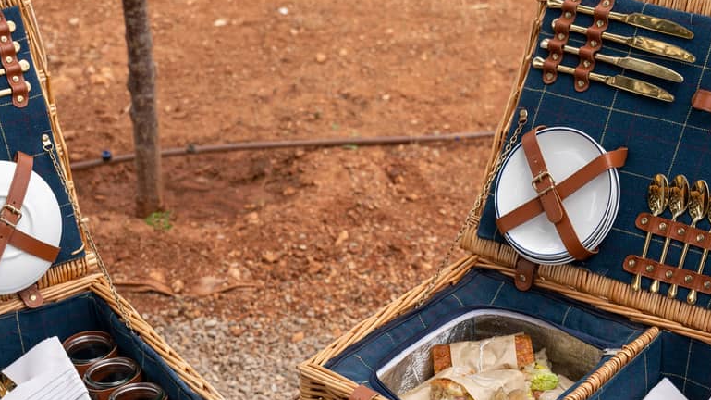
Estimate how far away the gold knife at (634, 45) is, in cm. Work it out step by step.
Edge pixels: (572, 26), (694, 57)
Physical size across the view: about 28.1 cm
Size in pixels = sqrt((694 - 572)^2 + (57 - 26)^2) = 126 px
Focal length: about 1190 px
Distance = focal length * physical size / size in pixels = 1190 * 28.1 / 126 = 265.4 cm
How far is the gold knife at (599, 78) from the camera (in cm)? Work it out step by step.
Edge pixels: (532, 60), (673, 96)
Physical size across the view: about 33.0 cm
Size in pixels = sqrt((673 - 532)^2 + (96 - 60)^2) = 146 px
Distance = focal length * physical size / size in pixels = 1190 * 33.0 / 146 = 269.0 cm
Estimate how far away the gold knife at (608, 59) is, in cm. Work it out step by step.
Edge pixels: (539, 41), (682, 77)
Physical size across the view: about 33.2 cm
Size in pixels = sqrt((682 - 539)^2 + (77 - 41)^2) = 147 px
Distance = focal length * physical size / size in pixels = 1190 * 33.2 / 147 = 268.8 cm
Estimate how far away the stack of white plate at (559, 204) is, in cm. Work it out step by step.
Edge pixels: (559, 126), (559, 264)
Physical size across the view: about 32.4 cm
Size in pixels = 264 - 126 = 138 px
Distance = focal length * physical size / size in pixels = 1190 * 32.4 / 138 = 279.4 cm
